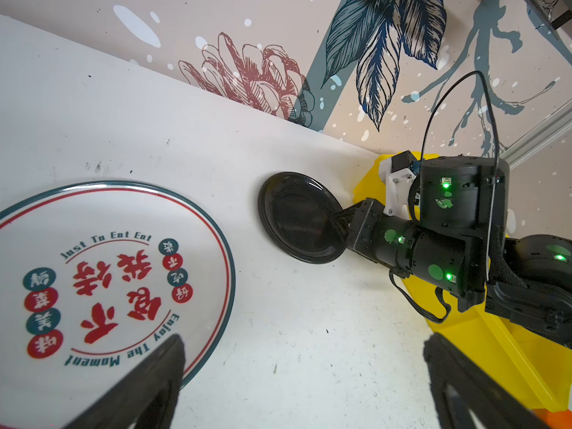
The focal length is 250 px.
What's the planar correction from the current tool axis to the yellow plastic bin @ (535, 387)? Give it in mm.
Right: 277mm; down: 224mm
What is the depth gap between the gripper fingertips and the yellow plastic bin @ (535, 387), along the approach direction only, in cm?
10.5cm
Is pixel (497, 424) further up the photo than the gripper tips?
No
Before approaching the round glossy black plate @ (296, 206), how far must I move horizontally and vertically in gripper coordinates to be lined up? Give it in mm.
Left: 6mm; down: 84mm
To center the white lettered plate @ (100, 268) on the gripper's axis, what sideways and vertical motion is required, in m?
Left: 0.181m; down: 0.059m
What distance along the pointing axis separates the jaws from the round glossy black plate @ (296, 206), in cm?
27.8cm
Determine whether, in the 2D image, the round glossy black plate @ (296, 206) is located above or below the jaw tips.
Above
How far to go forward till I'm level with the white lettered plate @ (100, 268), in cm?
11.4cm
